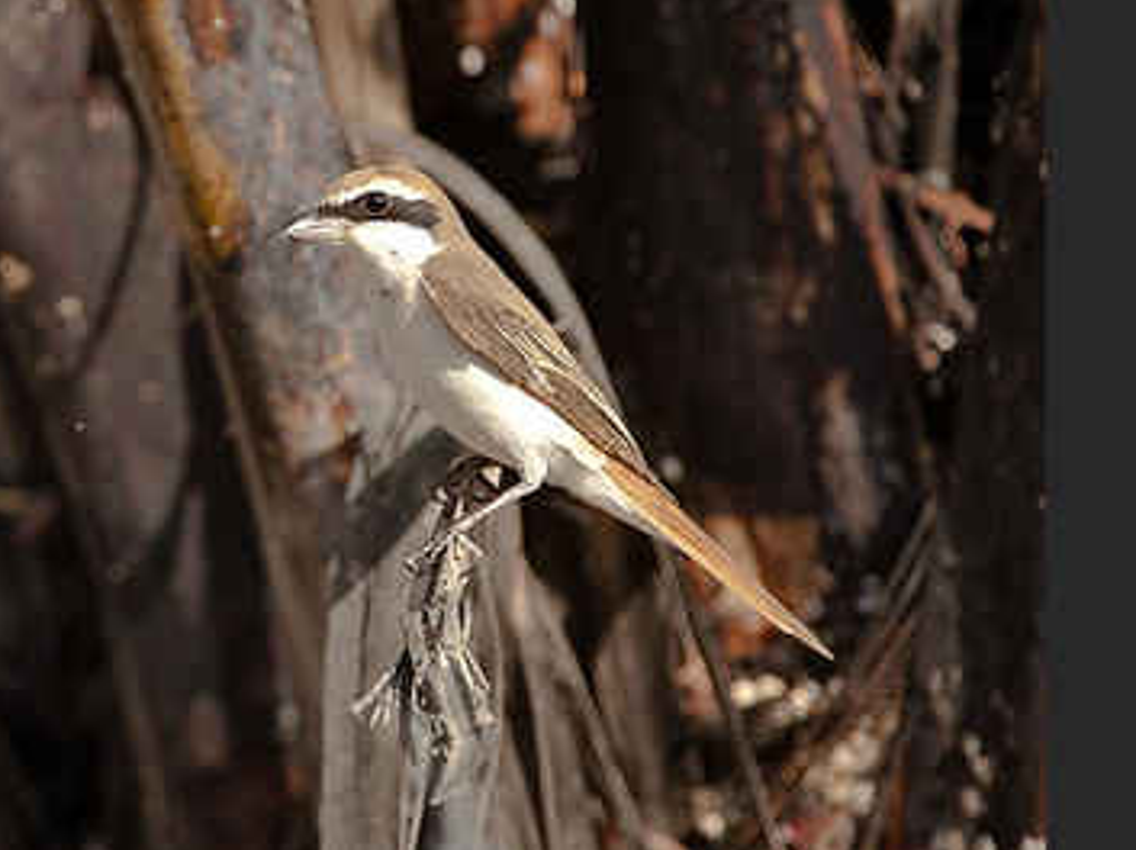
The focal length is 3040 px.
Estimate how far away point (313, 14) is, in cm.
80.8
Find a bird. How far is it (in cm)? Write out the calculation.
Pixel: (497, 365)
Endpoints: (323, 191), (825, 655)
Apparent size = sqrt((825 - 323)^2 + (655 - 191)^2) = 684 px
Physical size: about 16.3 cm
Distance = focal length * physical size / apparent size = 3040 * 16.3 / 684 = 72.4 cm
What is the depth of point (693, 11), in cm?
81.1
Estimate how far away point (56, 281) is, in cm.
90.8
